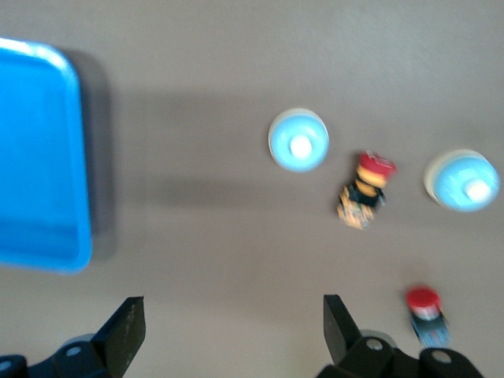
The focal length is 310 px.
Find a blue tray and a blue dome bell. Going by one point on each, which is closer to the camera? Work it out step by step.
Blue tray: at (39, 157), depth ≈ 36.0 cm
Blue dome bell: at (299, 142), depth ≈ 29.5 cm
Comparison: 29.5 < 36.0
Closer: blue dome bell
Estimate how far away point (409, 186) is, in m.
0.350
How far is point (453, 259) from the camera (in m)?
0.378
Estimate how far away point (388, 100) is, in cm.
31.9
